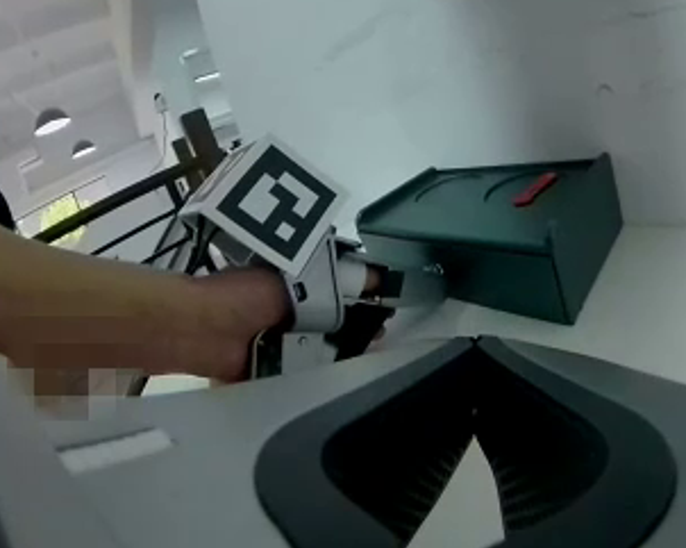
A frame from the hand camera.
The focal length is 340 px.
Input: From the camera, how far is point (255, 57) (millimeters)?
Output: I'd say 689 millimeters.
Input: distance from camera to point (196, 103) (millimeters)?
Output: Close to 4111 millimeters.
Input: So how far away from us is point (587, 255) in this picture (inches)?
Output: It's roughly 8.3 inches from the lens.
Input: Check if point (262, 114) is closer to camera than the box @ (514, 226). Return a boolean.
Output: false
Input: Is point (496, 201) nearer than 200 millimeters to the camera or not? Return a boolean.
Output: false
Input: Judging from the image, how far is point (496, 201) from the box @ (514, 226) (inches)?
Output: That's roughly 2.4 inches.
